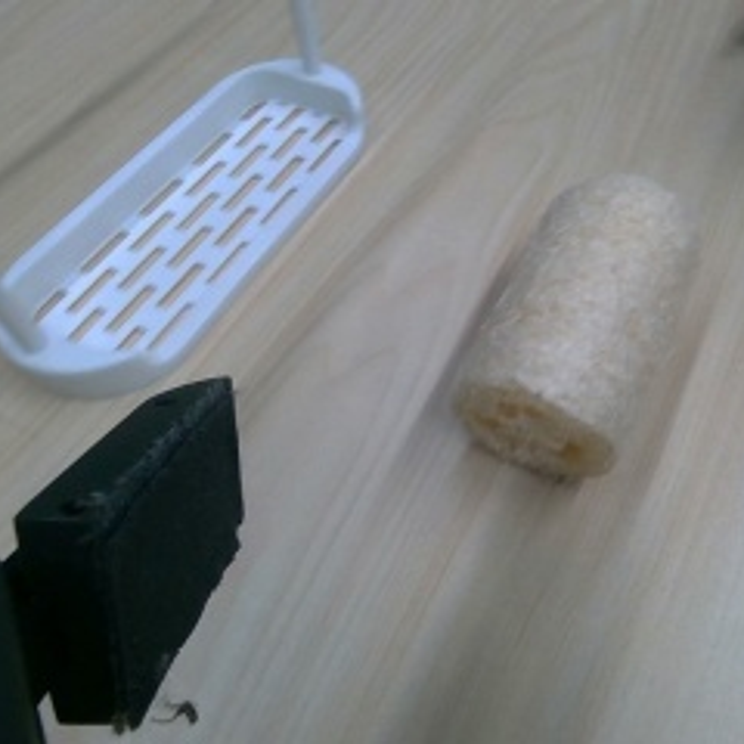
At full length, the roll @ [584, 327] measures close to 3.5in.
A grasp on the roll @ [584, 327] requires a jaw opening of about 1.8in.
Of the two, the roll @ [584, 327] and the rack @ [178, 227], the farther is the rack.
